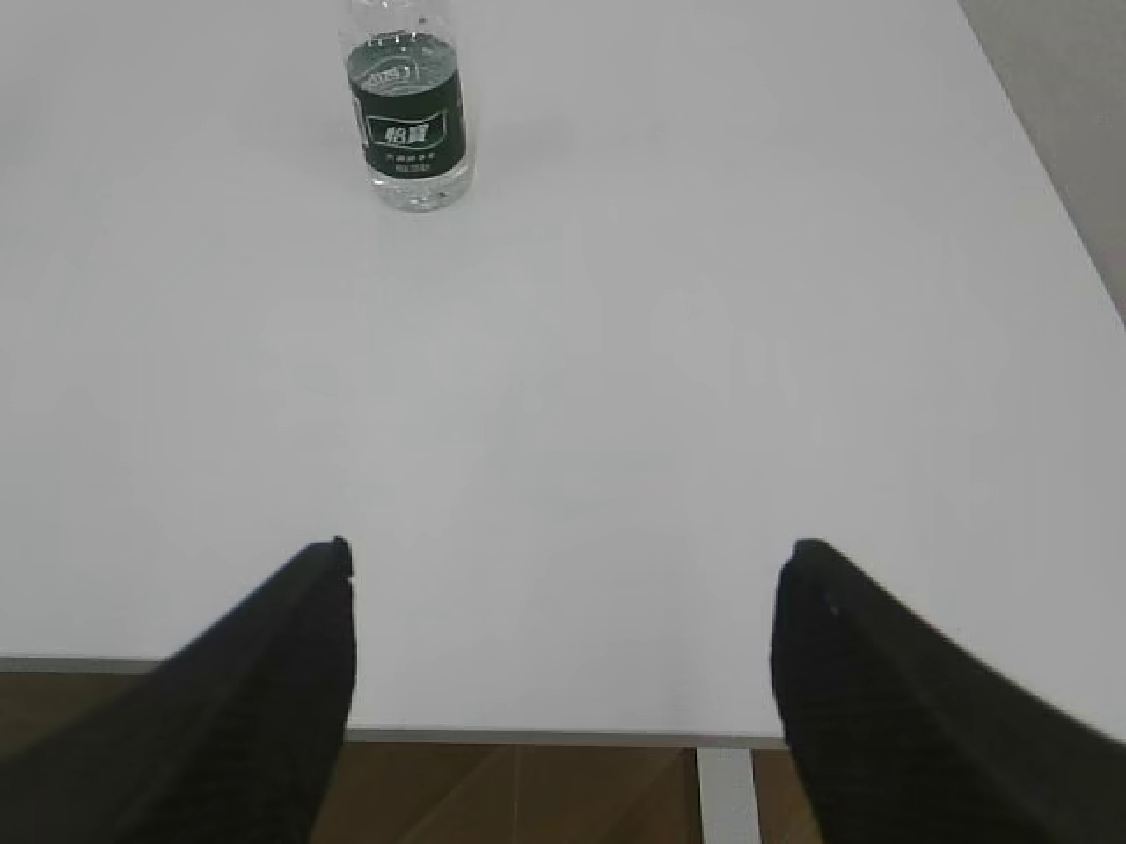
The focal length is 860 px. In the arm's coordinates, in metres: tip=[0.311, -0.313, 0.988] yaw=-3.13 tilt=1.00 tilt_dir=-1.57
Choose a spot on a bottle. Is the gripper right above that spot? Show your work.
Bottle: at (409, 115)
Going straight down, the gripper lands at: (541, 808)
Offset right in the picture ≈ -0.070 m
Offset up in the picture ≈ 0.334 m
Picture right, in the arm's axes = (cos(yaw), sin(yaw)) = (cos(-3.13), sin(-3.13)) = (-1.000, -0.012)
Picture up, in the arm's axes = (-sin(yaw), cos(yaw)) = (0.012, -1.000)
Move = offset right * picture right + offset up * picture up = -0.070 * (-1.000, -0.012) + 0.334 * (0.012, -1.000) = (0.074, -0.333) m
New position = tip + move = (0.311, -0.313) + (0.074, -0.333) = (0.385, -0.646) m
Distance to move = sqrt(0.074^2 + (-0.333)^2) = 0.341 m
Lined up (within 0.02 m)? 0.341 >= 0.02, so no
